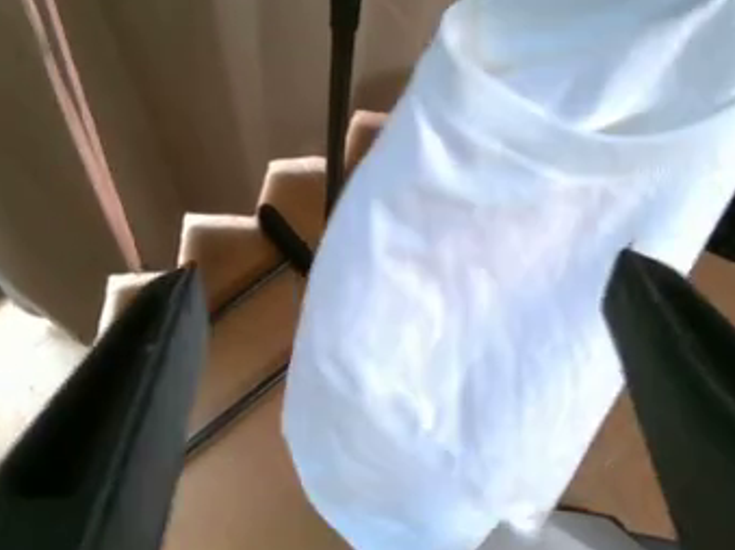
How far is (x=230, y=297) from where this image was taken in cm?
135.5

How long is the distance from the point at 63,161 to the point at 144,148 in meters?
0.14

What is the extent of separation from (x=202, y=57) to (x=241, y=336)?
55.5cm

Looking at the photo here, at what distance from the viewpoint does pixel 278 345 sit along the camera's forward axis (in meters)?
1.32

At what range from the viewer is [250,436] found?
1262 mm

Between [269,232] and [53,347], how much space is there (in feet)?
1.50

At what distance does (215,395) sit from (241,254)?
11.23 inches

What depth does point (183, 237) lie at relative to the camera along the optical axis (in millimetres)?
1388

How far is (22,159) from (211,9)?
30.4 centimetres

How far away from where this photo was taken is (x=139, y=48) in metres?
0.89

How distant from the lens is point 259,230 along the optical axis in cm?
141.2

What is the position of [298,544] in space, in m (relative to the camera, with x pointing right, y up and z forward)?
(-0.122, -0.464, 1.198)

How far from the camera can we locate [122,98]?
93.2 centimetres

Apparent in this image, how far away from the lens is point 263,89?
110.3cm

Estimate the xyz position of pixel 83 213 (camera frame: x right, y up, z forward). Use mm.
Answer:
(-437, 94, 1085)

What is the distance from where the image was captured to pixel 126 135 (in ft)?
3.21

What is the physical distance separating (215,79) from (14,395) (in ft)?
2.30

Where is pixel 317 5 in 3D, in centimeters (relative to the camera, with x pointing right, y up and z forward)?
(-7.3, 38.1, 102.4)
